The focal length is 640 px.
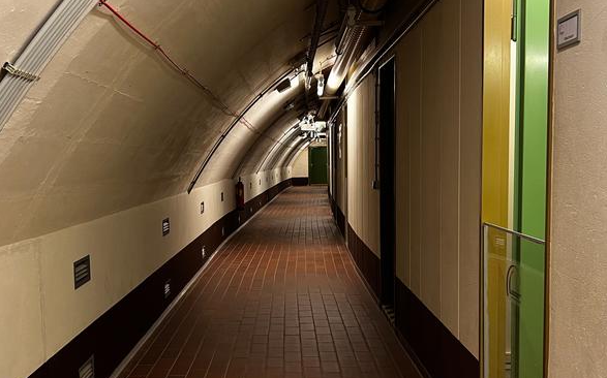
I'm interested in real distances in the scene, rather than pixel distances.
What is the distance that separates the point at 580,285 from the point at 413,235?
2994 millimetres

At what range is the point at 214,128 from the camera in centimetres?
738

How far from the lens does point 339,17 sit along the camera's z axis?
285 inches

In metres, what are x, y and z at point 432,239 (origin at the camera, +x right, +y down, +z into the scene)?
(0.91, 0.35, 4.51)

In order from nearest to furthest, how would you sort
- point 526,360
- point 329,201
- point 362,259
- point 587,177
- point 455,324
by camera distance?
point 587,177
point 526,360
point 455,324
point 362,259
point 329,201

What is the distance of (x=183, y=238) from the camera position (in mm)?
8109

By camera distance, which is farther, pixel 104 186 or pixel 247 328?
pixel 247 328

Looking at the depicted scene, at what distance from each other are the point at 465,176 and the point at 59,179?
7.34 ft

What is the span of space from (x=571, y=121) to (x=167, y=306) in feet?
18.2

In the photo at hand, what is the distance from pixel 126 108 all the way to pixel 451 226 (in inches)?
82.9

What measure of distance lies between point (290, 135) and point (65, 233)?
706 inches

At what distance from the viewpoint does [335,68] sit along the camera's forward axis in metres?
10.3

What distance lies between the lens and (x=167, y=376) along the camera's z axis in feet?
16.1

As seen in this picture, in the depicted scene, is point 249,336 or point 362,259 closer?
point 249,336

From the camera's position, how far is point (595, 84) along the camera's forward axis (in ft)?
6.94

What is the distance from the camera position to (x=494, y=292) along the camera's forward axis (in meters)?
3.28

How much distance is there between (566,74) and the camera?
7.65 ft

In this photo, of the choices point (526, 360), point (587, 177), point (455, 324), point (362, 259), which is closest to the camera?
point (587, 177)

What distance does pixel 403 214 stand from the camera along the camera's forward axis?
18.7 feet

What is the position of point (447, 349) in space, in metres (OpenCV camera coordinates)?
(0.93, 1.04, 4.12)

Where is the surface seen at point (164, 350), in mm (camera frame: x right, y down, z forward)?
(-1231, 1436, 5578)

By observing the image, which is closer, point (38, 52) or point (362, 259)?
point (38, 52)

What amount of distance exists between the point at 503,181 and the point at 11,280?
8.40 feet
